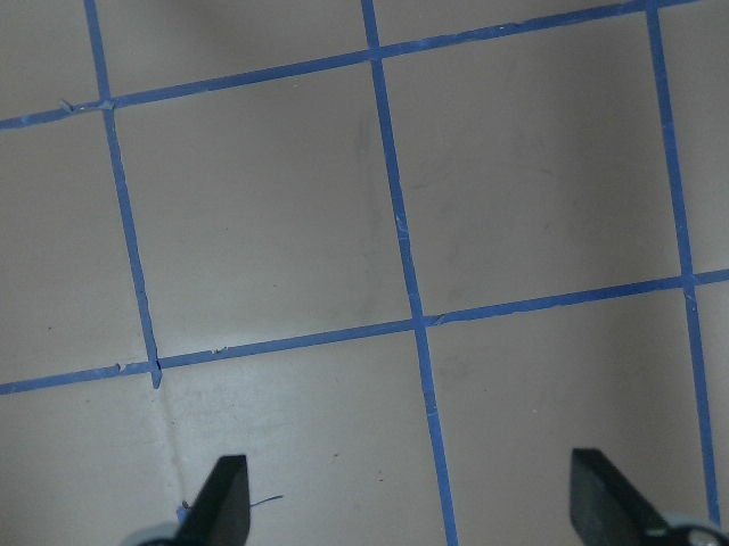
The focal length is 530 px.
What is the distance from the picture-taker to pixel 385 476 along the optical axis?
0.49 meters

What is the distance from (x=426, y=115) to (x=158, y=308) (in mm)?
297

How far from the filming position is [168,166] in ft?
1.56

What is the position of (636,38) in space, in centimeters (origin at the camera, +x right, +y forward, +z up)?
(22.9, 44.9, 20.0)

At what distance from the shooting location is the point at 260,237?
18.73 inches

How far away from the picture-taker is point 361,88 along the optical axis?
462 mm

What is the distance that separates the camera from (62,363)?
1.617 ft

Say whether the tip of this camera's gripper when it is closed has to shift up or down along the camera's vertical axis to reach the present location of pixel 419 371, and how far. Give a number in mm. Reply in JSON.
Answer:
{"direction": "down", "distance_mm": 31}

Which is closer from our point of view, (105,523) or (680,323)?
(680,323)

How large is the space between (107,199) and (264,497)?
0.31 m

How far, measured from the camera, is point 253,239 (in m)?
0.48

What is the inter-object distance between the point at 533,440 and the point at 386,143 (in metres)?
0.30

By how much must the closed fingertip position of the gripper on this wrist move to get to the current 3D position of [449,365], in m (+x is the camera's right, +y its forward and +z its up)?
(0.063, 0.318, -0.026)

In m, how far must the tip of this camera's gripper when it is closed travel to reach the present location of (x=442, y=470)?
0.35

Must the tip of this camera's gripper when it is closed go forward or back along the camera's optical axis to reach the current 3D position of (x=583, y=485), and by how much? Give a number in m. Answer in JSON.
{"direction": "back", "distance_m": 0.024}

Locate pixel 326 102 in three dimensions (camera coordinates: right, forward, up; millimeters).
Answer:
(-35, 464, 149)

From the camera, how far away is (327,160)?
1.535ft

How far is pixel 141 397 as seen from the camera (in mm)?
492

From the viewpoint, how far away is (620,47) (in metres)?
0.45

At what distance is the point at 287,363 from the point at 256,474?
4.34 inches

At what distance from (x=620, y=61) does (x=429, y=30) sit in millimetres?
164

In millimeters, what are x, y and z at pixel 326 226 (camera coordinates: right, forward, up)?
(-36, 473, 41)

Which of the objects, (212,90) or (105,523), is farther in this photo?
(105,523)

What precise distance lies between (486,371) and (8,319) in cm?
44.5
